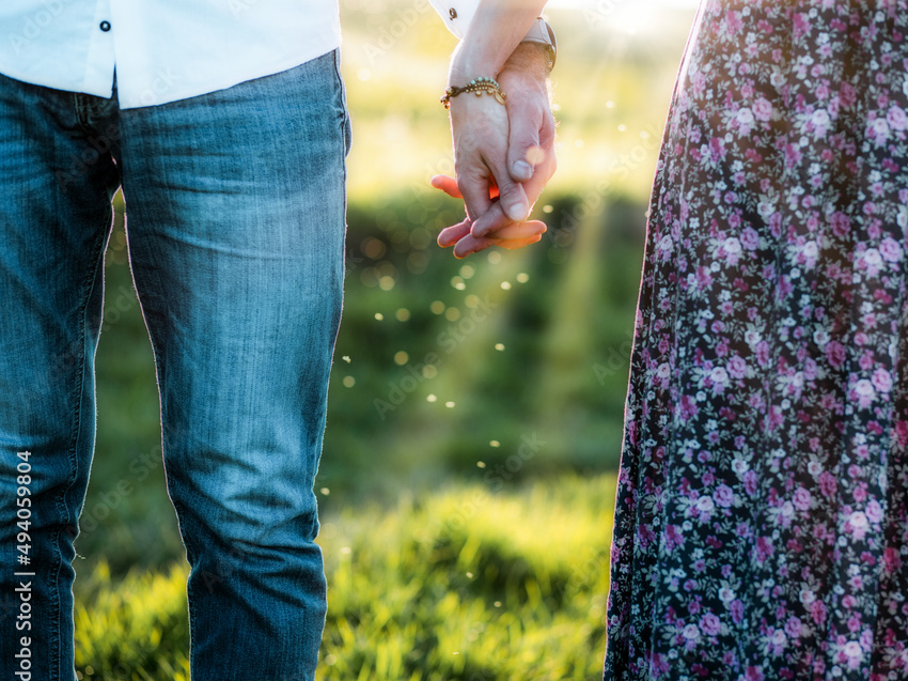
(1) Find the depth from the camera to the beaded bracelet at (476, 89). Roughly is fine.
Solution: 52in.
